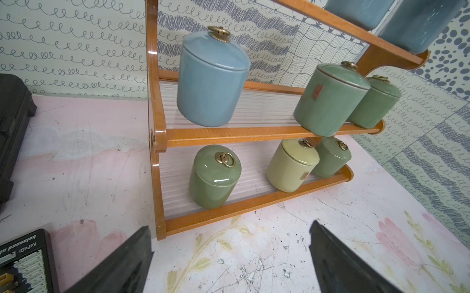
- What is the length of the cream canister at <292, 164> at its widest or tallest, whichever is longer?
- 10.9 centimeters.
- Which one is more in the foreground, the cream canister at <292, 164> or the sage green canister at <215, 177>?
- The sage green canister.
